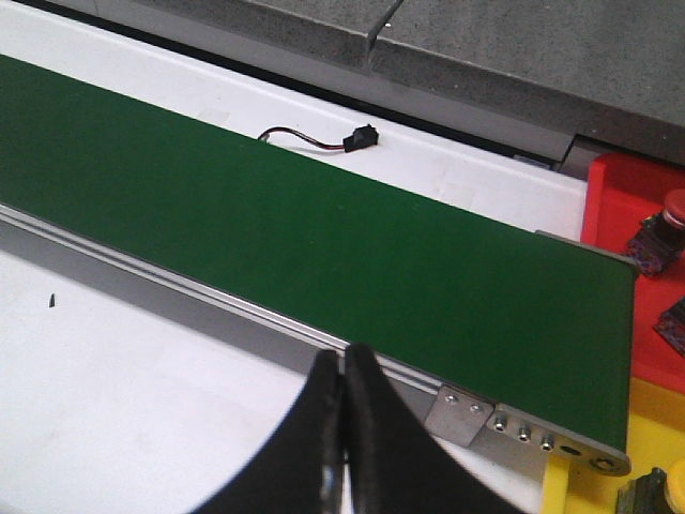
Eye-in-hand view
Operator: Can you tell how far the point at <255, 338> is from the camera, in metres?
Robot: 0.412 metres from the camera.
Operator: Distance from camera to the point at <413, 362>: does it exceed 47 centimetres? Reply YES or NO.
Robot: NO
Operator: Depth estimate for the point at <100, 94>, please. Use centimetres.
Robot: It's roughly 48.0 centimetres from the lens.
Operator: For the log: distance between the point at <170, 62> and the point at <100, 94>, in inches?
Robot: roughly 7.1 inches
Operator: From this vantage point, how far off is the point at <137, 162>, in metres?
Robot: Close to 0.428 metres.
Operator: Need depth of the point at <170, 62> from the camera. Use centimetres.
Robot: The point at <170, 62> sits about 64.0 centimetres away.
